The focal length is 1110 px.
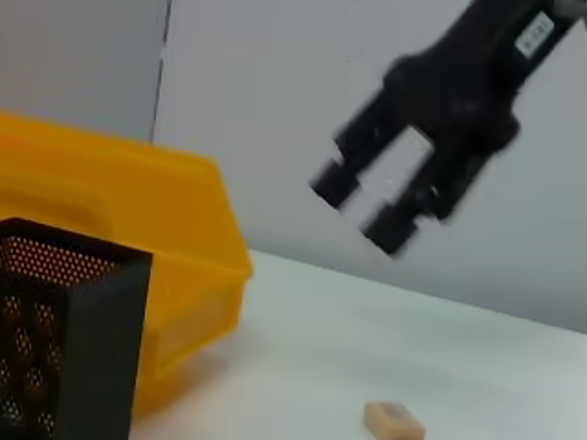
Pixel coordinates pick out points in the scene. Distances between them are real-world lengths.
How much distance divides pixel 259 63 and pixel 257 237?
15.1cm

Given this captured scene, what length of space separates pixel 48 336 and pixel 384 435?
0.235m

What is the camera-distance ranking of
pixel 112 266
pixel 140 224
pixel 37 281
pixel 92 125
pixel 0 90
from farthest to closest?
pixel 92 125
pixel 0 90
pixel 140 224
pixel 112 266
pixel 37 281

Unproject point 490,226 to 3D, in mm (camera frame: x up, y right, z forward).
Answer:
(-6, 161, 931)

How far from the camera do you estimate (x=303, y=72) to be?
94.7cm

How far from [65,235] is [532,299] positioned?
0.539 meters

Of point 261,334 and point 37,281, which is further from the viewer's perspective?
point 261,334

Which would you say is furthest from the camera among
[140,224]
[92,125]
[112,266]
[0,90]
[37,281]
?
[92,125]

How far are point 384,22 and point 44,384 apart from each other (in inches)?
22.59

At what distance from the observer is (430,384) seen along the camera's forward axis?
2.293 ft

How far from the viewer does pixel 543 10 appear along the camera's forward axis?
52.4 centimetres

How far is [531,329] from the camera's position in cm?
85.6

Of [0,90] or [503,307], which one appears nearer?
[0,90]

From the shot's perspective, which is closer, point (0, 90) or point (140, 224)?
point (140, 224)

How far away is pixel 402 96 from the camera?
530 millimetres

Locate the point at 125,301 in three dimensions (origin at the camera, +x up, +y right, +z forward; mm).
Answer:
(-34, -69, 454)

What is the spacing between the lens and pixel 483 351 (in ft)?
2.559

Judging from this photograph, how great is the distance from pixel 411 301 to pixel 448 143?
0.358 meters

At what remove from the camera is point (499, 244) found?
3.058 feet

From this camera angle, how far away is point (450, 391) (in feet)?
2.265

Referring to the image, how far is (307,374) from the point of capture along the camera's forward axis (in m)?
0.677

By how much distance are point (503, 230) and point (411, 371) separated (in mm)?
249

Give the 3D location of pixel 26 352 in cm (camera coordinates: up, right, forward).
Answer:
(-5.1, -10.2, 42.0)
